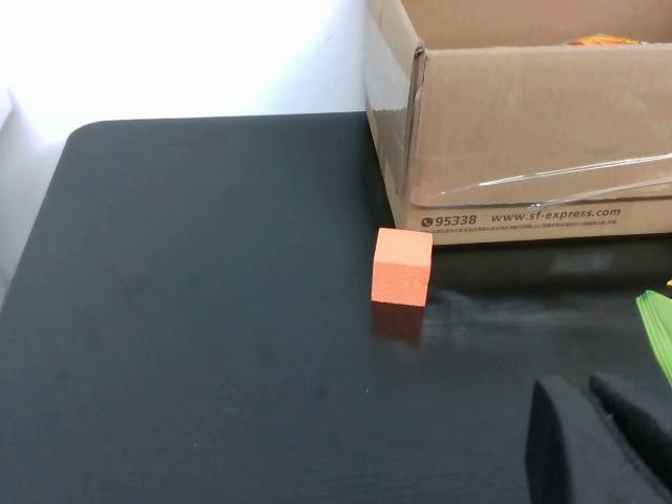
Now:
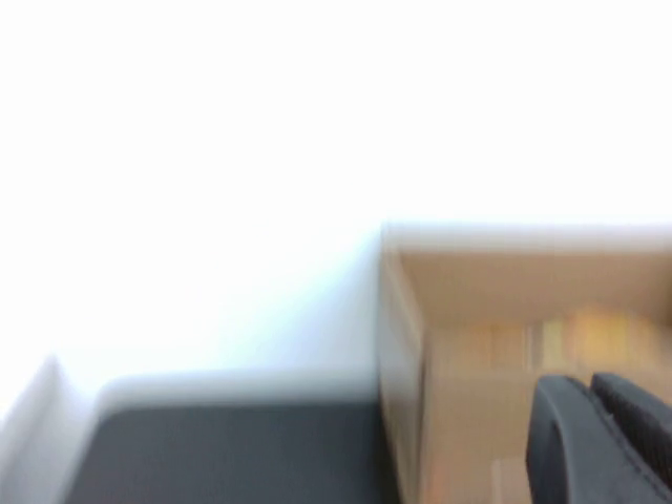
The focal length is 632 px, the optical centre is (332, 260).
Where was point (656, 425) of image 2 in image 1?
on the gripper
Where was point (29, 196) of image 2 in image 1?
out of view
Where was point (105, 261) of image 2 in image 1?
out of view
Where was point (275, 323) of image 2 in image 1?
[251, 36]
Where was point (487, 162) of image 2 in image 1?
out of view
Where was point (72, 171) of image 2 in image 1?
out of view
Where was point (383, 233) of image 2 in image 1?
out of view
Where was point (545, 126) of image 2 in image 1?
out of view
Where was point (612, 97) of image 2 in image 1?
out of view
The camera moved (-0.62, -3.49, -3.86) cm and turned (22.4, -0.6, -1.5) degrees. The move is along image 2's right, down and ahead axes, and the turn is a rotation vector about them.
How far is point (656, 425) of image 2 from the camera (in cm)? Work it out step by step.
Match in image 1: it moves with the camera, so can't triangulate
Depth by eye ≈ 9.1 cm
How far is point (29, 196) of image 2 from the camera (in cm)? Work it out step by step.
Match in image 1: out of view, so can't triangulate
Depth by eye ≈ 59.3 cm
